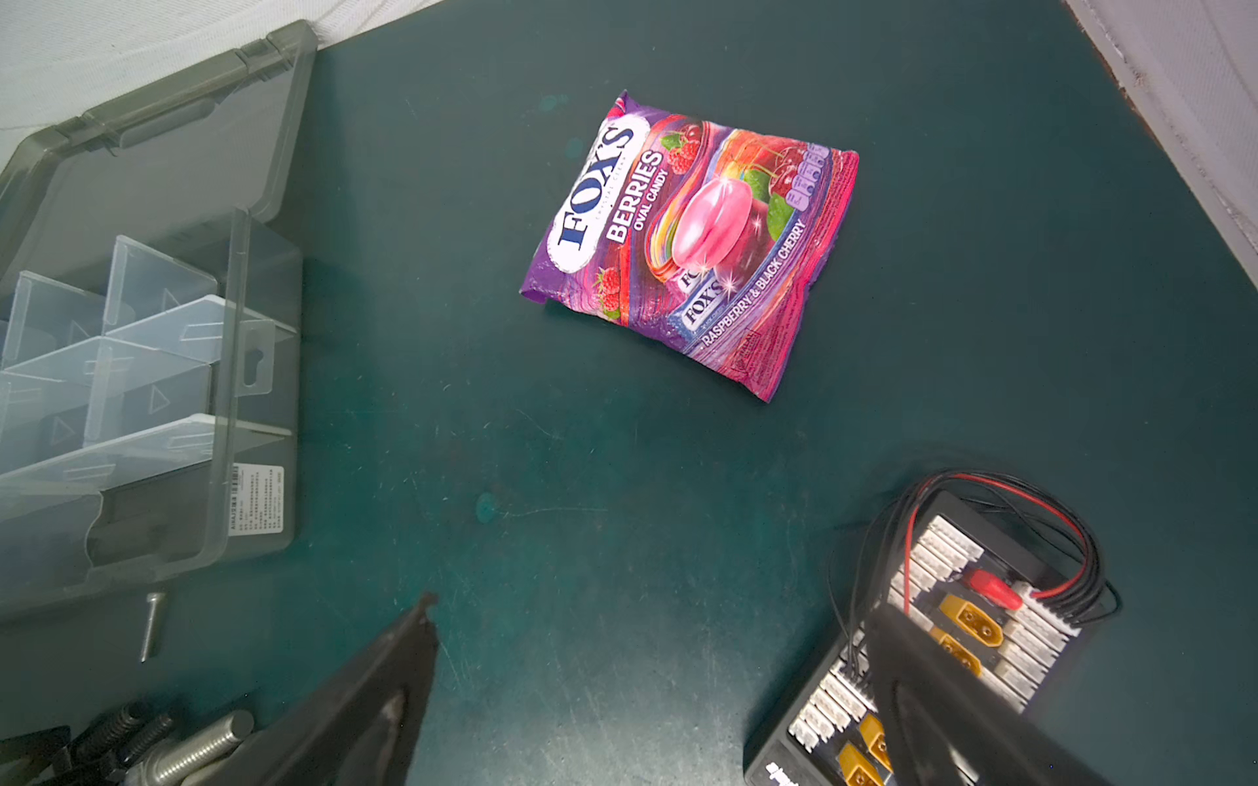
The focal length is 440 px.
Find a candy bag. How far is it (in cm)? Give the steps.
Location: (688, 241)
Edges: (578, 177), (815, 278)
Apparent size = √((815 - 578)² + (278 - 177)²) = 258 px
Actual size ≈ 14.1 cm
Depth = focal length × actual size / apparent size = 440 × 14.1 / 258 = 24.0 cm
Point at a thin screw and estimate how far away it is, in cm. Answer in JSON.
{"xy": [154, 598], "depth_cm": 26.2}
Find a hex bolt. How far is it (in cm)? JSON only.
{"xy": [172, 760], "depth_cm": 22.4}
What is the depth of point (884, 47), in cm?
27.0
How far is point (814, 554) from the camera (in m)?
0.207
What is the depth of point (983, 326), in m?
0.219
